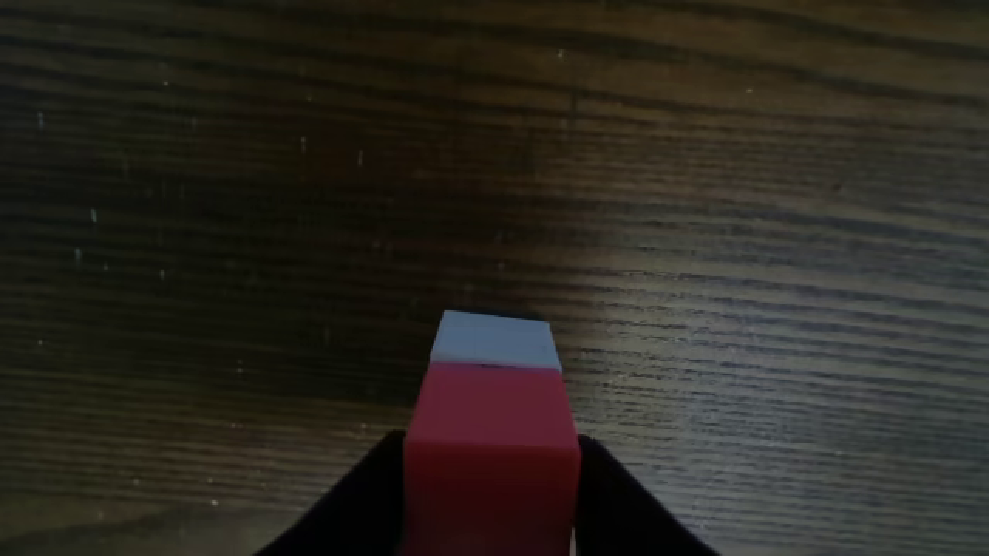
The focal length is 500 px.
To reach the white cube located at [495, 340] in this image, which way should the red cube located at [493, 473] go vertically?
up
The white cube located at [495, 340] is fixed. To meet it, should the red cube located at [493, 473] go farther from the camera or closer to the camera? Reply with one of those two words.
farther
